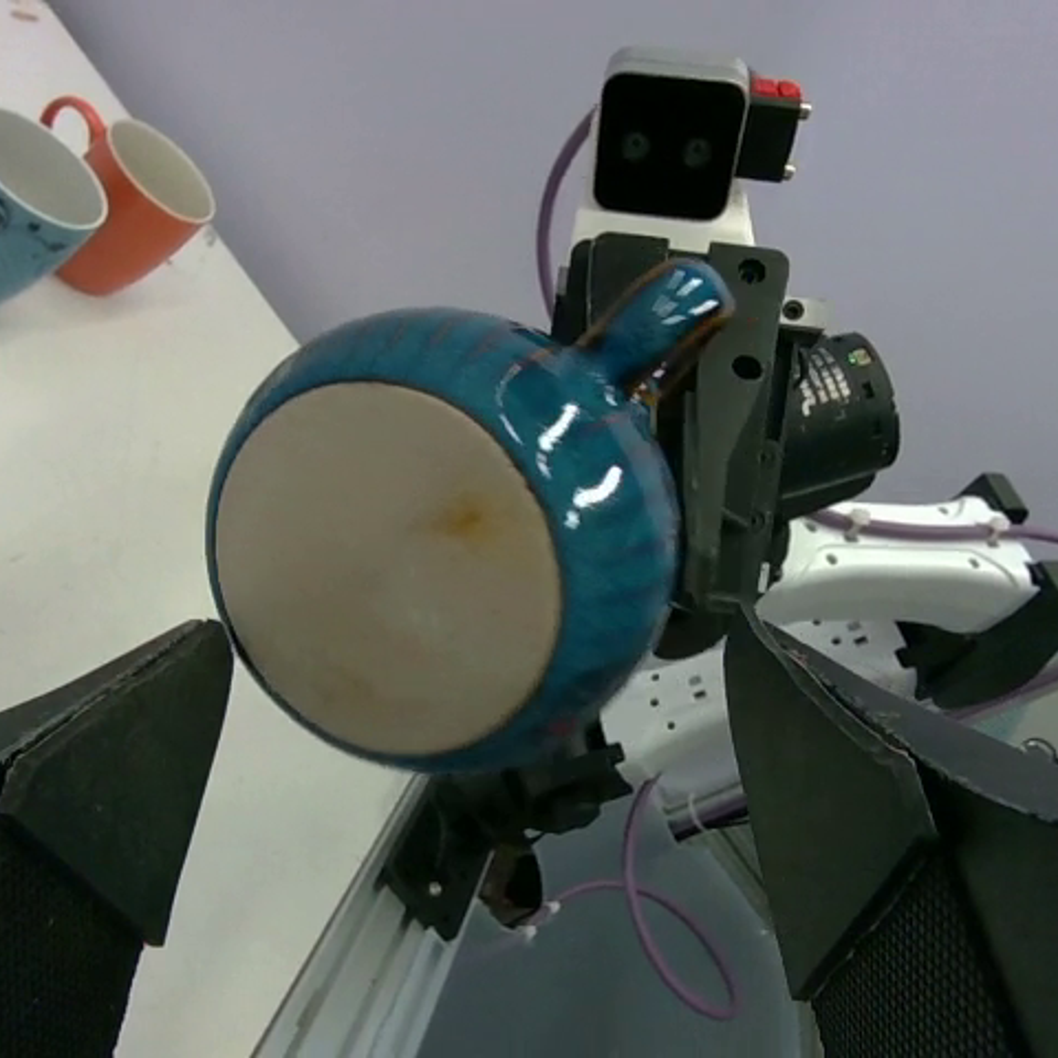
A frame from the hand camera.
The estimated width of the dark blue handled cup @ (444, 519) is 3.1 inches.
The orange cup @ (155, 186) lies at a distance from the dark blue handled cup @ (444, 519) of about 22.9 inches.
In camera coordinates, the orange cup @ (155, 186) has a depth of 23.8 inches.
